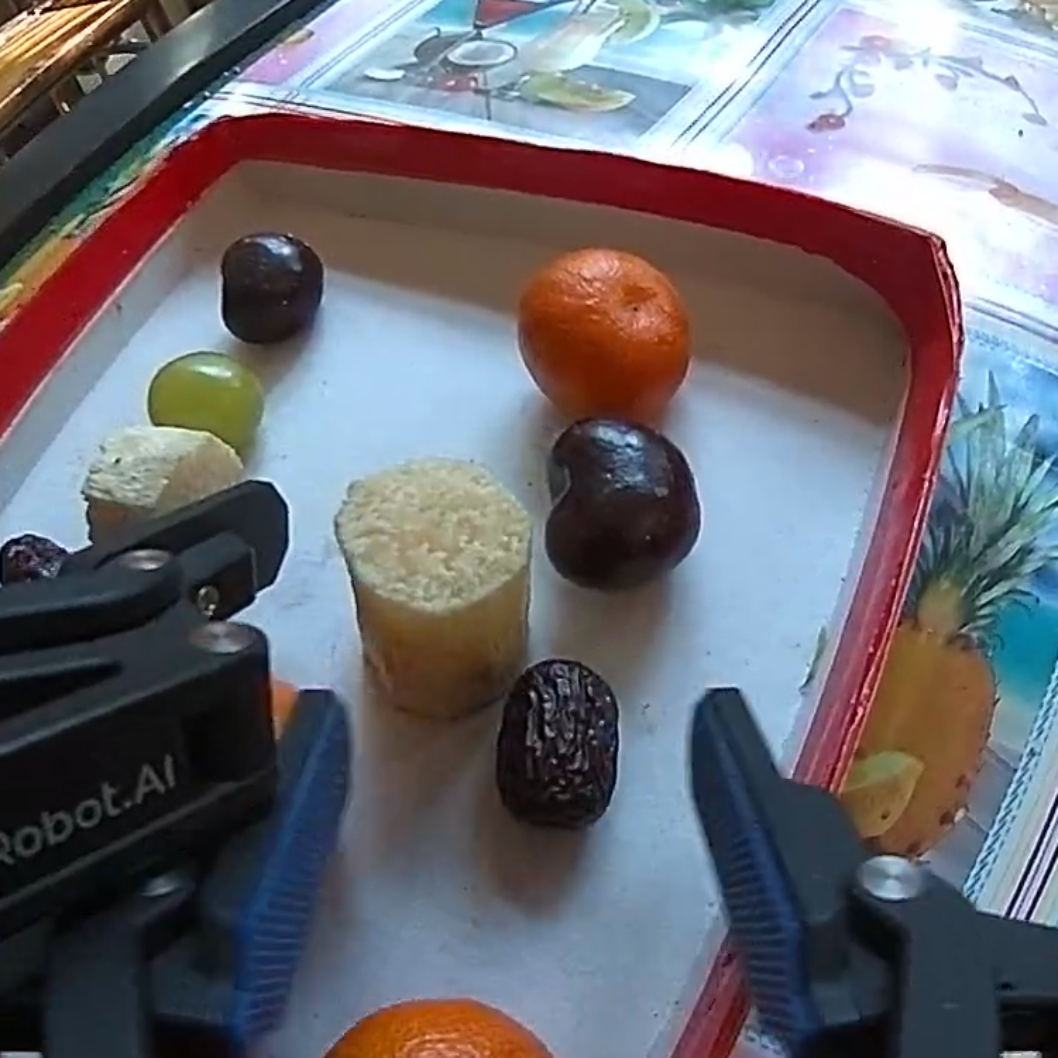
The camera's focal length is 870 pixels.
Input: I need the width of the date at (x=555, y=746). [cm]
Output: 1.9cm
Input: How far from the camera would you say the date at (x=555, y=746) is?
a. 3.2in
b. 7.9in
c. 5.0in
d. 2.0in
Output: c
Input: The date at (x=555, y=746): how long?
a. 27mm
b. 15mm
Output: a
